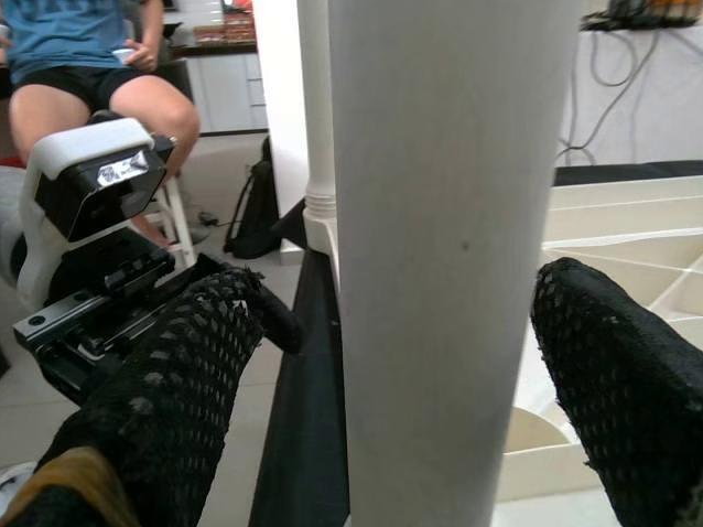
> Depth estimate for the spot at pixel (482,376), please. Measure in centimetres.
6.6 cm.
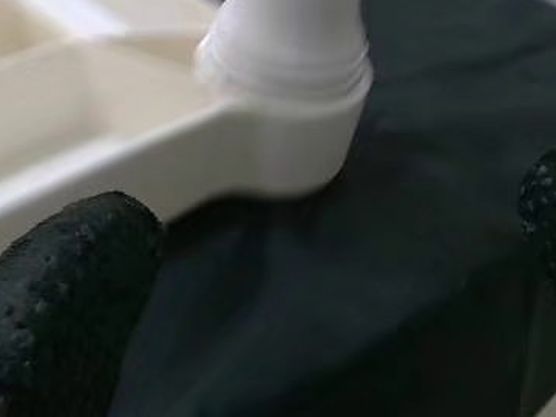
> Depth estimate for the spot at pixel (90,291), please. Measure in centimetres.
7.5 cm.
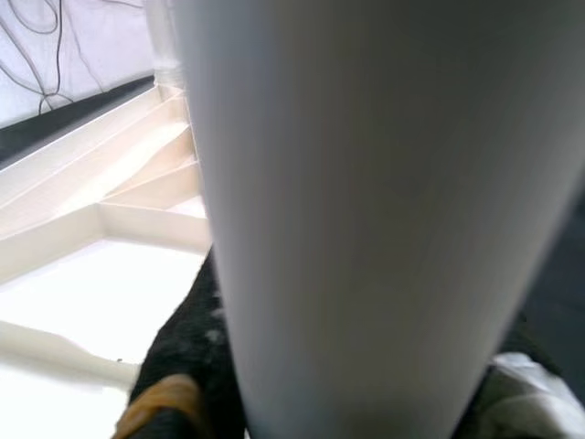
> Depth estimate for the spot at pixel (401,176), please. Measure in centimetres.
4.3 cm.
